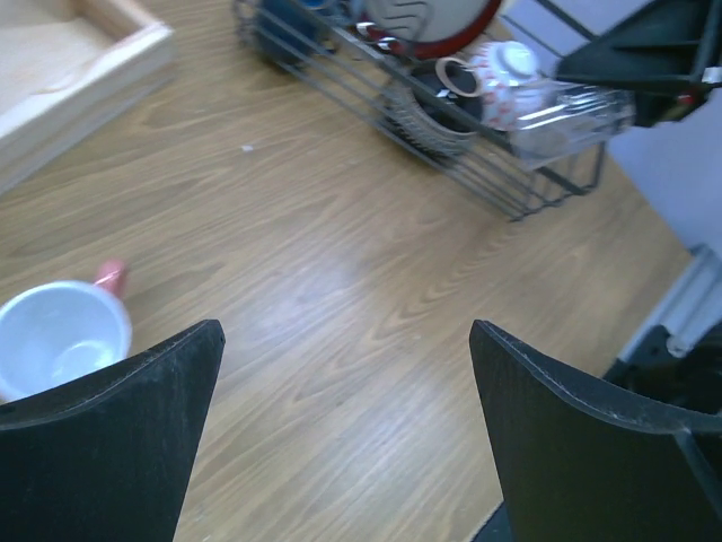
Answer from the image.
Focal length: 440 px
**Question:** Closer to the TCP: the rack at pixel column 492, row 137 or the pink mug at pixel column 62, row 340?
1) the rack 2) the pink mug
**Answer:** 2

